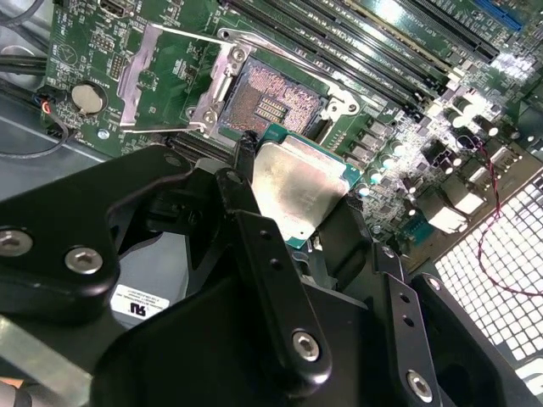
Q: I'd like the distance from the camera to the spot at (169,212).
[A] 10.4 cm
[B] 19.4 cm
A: [A] 10.4 cm
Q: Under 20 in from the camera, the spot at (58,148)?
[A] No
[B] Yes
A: [B] Yes
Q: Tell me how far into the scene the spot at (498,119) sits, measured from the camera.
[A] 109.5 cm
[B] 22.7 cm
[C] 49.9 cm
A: [B] 22.7 cm
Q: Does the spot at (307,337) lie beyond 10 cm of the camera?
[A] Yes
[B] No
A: [B] No
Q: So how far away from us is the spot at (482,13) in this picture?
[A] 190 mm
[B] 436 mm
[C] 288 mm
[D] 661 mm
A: [A] 190 mm
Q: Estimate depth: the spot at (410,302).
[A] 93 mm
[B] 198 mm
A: [A] 93 mm
